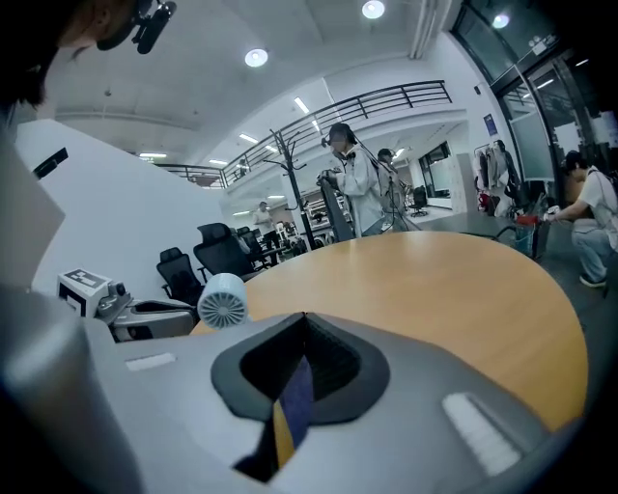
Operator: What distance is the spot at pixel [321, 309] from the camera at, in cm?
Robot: approx. 31.5 centimetres
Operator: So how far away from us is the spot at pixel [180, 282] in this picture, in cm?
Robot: approx. 158.9 centimetres
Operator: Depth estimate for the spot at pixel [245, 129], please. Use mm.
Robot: approx. 4087 millimetres
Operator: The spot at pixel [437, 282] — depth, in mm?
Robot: approx. 246 millimetres
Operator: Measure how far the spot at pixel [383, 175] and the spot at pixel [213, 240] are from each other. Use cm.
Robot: approx. 137.1 centimetres
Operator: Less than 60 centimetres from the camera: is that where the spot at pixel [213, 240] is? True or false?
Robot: false
